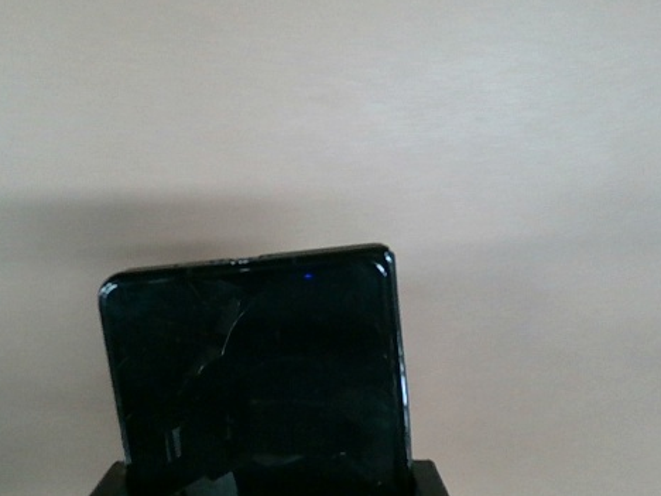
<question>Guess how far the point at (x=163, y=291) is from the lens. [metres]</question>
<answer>Depth: 0.129 metres.</answer>
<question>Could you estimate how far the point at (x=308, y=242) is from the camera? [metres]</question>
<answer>It's 0.259 metres away.</answer>
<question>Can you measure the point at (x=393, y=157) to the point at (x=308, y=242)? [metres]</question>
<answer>roughly 0.056 metres</answer>
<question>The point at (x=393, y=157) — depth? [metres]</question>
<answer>Looks like 0.257 metres.</answer>
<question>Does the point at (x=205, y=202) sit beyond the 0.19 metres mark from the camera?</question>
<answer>Yes.</answer>
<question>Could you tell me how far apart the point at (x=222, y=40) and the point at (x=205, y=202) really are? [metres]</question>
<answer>Around 0.072 metres, point to point.</answer>
